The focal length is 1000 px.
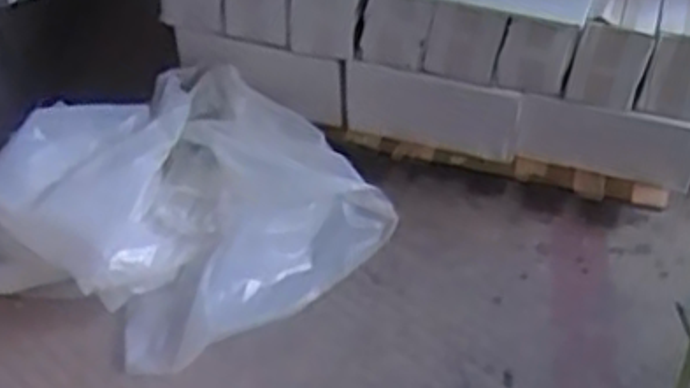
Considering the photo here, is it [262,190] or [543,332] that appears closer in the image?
[543,332]

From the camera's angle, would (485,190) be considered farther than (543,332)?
Yes

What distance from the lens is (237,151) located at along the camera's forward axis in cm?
182.8

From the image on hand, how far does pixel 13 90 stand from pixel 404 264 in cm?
85.2

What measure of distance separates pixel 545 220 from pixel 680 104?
343 millimetres

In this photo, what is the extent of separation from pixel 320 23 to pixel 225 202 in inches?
14.79

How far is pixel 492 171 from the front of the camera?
1.909m

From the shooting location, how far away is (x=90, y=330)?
1730 millimetres

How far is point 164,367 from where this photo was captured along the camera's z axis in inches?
66.74

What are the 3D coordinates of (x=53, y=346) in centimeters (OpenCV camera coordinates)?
(-48.0, 25.4, 172.0)

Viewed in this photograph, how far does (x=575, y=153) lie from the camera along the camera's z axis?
179.4 centimetres

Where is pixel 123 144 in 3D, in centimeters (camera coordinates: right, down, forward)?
(-39.4, -8.8, 185.3)

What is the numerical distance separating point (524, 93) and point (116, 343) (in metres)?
0.815

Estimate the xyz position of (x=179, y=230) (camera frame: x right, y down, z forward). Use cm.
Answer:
(-28.7, 6.5, 179.7)

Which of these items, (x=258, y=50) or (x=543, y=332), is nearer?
(x=543, y=332)

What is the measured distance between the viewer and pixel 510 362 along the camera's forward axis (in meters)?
1.609

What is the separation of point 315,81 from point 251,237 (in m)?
0.342

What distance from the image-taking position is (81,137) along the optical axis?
6.302 feet

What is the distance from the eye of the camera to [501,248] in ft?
6.039

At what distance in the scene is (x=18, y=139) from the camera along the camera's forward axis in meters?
1.852

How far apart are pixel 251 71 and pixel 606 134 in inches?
27.27
